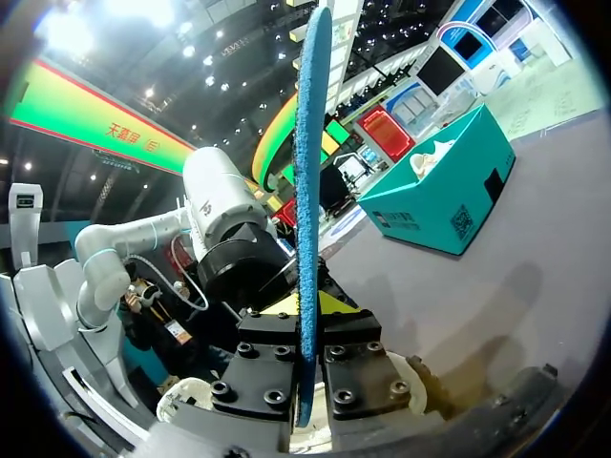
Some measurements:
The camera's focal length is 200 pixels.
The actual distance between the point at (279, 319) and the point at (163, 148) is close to 662.4cm.
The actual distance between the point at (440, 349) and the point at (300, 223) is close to 22.5cm.
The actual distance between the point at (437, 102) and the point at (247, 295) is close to 851.5cm.
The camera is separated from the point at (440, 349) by 15.5cm.
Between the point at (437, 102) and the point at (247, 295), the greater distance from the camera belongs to the point at (437, 102).
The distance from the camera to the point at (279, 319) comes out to 8.3cm.
